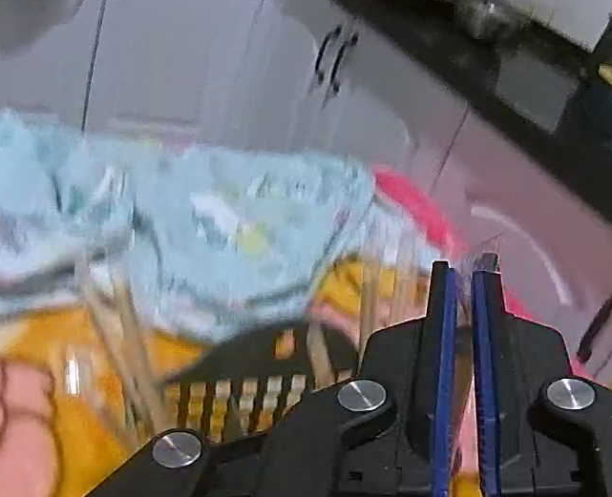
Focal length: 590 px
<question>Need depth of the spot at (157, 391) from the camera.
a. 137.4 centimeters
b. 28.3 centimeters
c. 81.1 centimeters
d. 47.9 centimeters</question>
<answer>b.</answer>
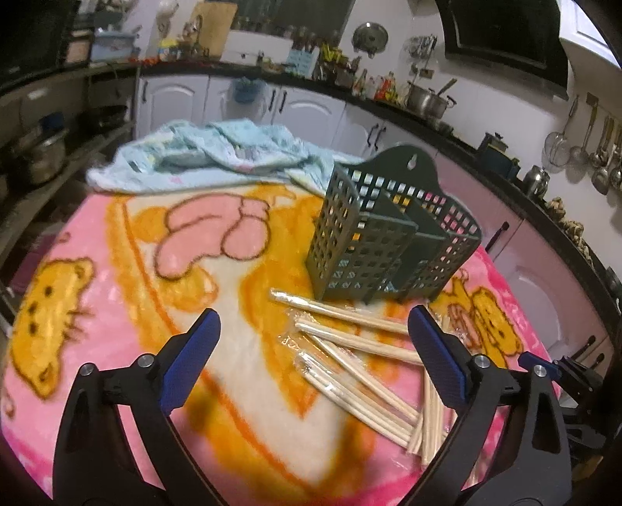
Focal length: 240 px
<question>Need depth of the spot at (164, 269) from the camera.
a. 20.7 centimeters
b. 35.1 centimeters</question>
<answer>a.</answer>
